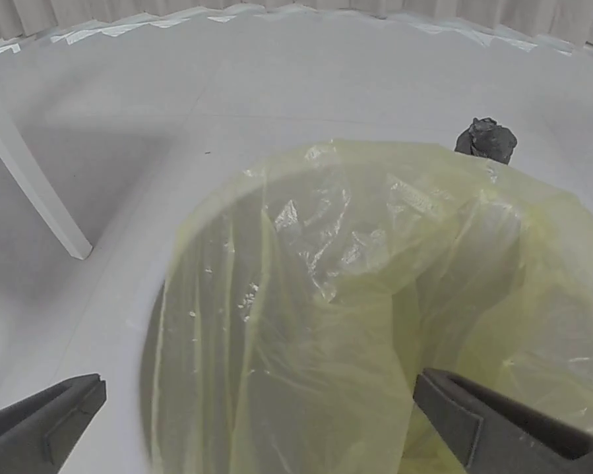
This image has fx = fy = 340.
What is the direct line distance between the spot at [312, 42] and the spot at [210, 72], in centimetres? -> ~32.5 centimetres
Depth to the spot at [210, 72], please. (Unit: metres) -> ~0.791 metres
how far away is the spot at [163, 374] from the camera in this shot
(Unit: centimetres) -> ~12.7 centimetres
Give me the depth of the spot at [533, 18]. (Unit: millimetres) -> ~957 millimetres
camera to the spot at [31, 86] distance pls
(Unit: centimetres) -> ~81.2 centimetres
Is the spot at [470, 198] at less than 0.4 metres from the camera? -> yep
